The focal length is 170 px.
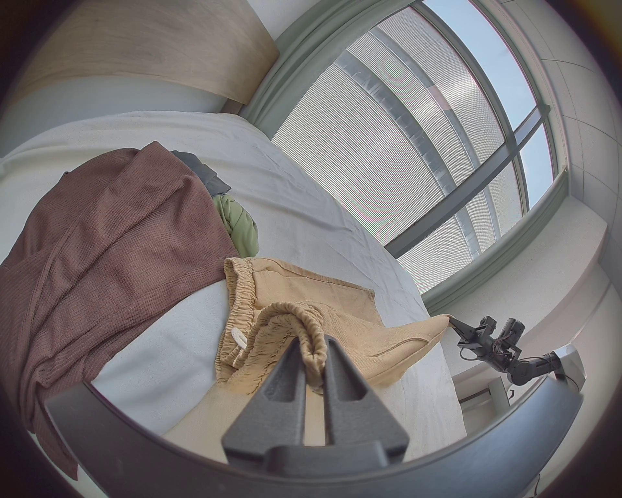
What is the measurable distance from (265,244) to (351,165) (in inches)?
40.57

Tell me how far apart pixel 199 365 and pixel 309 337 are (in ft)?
0.459

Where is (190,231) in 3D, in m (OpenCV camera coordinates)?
(-0.152, -0.022, 0.183)

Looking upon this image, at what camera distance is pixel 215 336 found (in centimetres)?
15.0

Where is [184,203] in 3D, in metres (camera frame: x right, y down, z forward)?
(-0.165, -0.060, 0.182)

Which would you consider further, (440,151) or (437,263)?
(437,263)

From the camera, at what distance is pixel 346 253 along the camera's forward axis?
2.009 feet

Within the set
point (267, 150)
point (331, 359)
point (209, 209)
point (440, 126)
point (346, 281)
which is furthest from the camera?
point (440, 126)

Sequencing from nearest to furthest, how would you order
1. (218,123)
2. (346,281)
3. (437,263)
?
1. (346,281)
2. (218,123)
3. (437,263)

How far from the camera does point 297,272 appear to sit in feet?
1.082

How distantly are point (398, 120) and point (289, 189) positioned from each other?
3.268 feet

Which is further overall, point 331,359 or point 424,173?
point 424,173

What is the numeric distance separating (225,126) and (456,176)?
167.0cm

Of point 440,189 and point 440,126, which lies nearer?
point 440,126

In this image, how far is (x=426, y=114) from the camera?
83.9cm

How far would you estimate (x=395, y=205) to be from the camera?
1249mm

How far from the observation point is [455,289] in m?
1.419

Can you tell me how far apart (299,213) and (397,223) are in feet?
3.735

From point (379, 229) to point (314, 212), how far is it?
37.10 inches

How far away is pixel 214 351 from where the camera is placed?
0.142m

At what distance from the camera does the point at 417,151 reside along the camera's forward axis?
3.282 feet

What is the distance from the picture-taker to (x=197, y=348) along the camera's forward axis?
0.423 ft

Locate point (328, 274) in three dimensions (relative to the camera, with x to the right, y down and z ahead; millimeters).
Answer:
(45, 64, 437)
